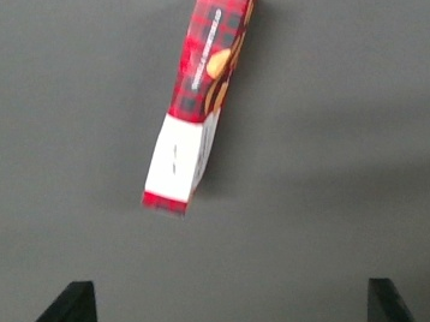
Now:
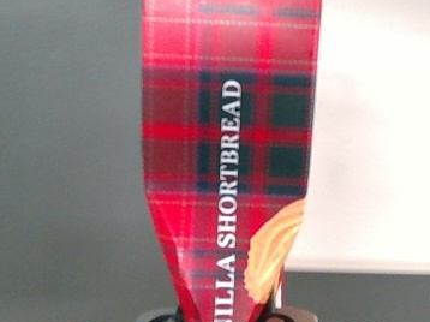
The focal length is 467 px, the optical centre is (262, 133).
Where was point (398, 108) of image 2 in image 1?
out of view
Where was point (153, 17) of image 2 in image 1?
moved
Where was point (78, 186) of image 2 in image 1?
[423, 22]
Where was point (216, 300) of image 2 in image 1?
moved
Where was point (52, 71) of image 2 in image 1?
out of view
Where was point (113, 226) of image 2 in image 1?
out of view
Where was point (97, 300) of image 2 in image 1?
out of view
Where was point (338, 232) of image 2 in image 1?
out of view
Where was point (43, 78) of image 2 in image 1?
out of view
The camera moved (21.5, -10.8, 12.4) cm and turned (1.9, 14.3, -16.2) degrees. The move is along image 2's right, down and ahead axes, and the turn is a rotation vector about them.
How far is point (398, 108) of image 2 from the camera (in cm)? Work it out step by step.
Match in image 1: out of view, so can't triangulate
Depth ~ 40.5 cm
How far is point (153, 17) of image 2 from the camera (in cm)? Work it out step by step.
Match in image 1: it moved, so can't triangulate
Depth ~ 9.7 cm
